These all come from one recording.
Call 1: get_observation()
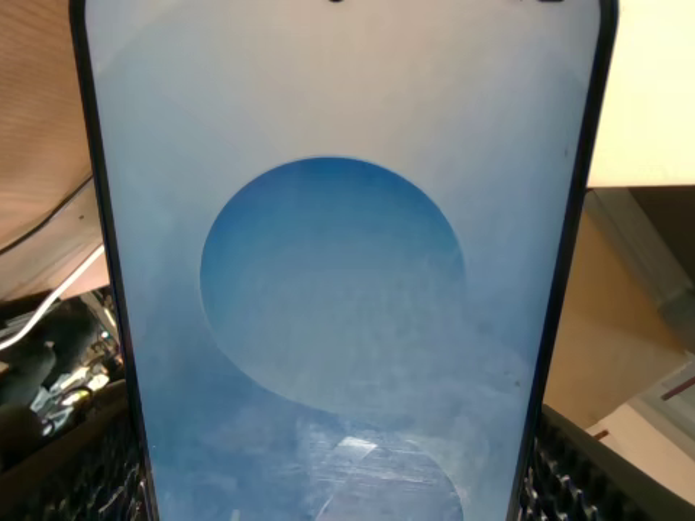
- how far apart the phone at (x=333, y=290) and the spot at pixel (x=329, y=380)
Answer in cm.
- 1.7 cm
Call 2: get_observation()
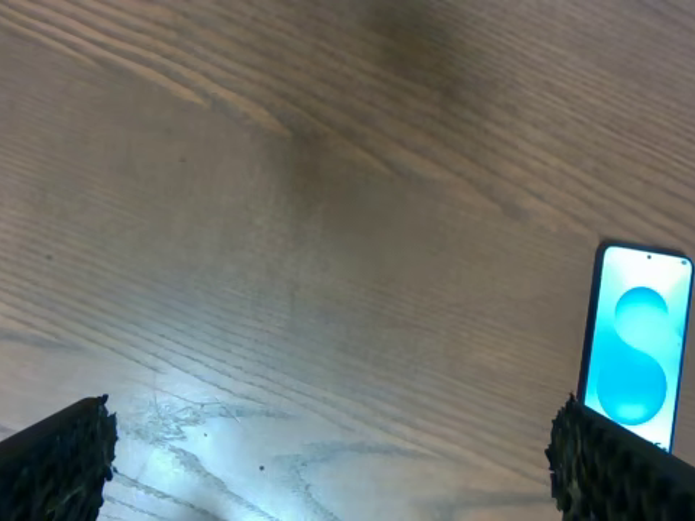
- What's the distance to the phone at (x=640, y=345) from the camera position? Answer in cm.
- 34.8 cm
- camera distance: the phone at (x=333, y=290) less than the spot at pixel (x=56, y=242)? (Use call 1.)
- yes
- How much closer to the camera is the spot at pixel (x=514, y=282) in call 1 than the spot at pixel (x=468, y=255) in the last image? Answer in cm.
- 26.7 cm
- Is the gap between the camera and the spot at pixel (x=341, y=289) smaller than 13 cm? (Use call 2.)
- no
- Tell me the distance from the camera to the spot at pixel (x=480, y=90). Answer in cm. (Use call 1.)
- 6.4 cm
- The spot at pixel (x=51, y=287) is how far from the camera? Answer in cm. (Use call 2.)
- 30.2 cm
